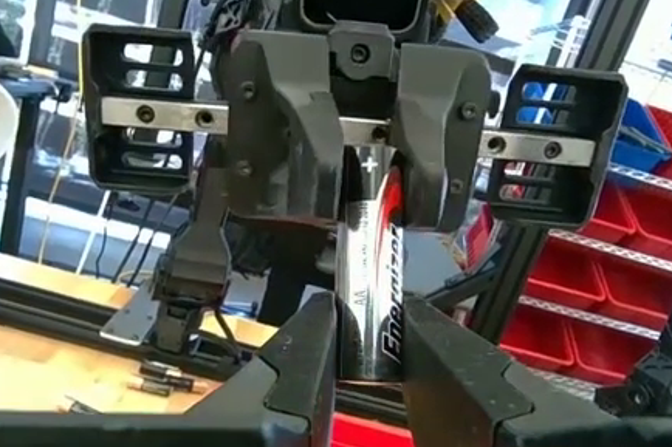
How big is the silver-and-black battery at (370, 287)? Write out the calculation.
True size ≈ 5.0 cm
Endpoints: (370, 146), (370, 381)
Size in the image = 381 − 146 = 235 px
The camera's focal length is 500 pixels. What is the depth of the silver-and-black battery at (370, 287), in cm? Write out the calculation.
Depth = focal length × true size ÷ size in the image = 500 × 5.0 ÷ 235 = 10.6 cm
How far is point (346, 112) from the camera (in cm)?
17.5
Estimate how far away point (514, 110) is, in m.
0.18
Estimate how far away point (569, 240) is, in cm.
222.2
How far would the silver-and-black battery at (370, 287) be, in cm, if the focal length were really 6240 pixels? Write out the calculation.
Depth = focal length × true size ÷ size in the image = 6240 × 5.0 ÷ 235 = 132.8 cm
